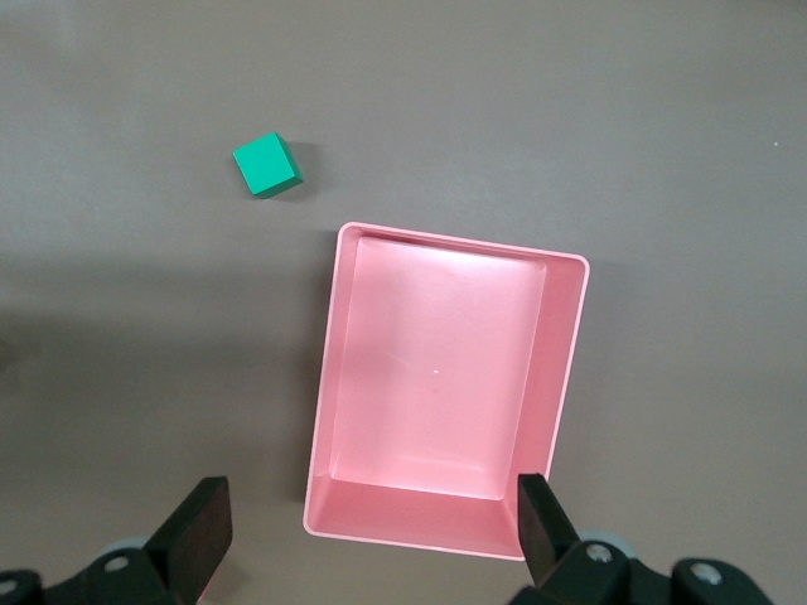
(1) gripper to the pink tray located at x=449, y=343: go left or go right? Answer in a sentence.
Solution: Relative to the end effector, the pink tray located at x=449, y=343 falls on the right.
(2) How far forward, along the gripper's axis, is the green cube located at x=267, y=164 from the tips of the jaws, in centimeters? Answer in a sentence.
Solution: Looking down the gripper's axis, the fingertips are behind the green cube located at x=267, y=164 by 35.6cm.
(3) How far is the green cube located at x=267, y=164 from the tool's pointing line, up or down, in the wrist camera image, in centimeters? Answer in a sentence.
Solution: In the wrist view, the vertical jog that puts the tool tip in line with the green cube located at x=267, y=164 is 16.3cm up.
(4) By how much should the gripper move forward to bring its tips level with the pink tray located at x=449, y=343, in centimeters? Answer in a sentence.
Solution: The axial distance from the jaws to the pink tray located at x=449, y=343 is 40.7cm.
